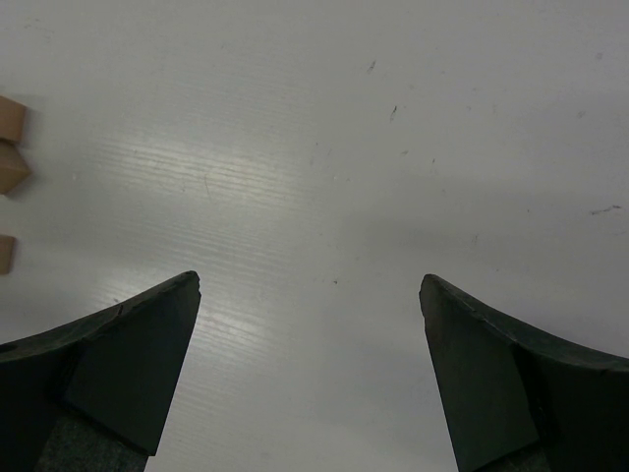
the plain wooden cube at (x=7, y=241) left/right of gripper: left
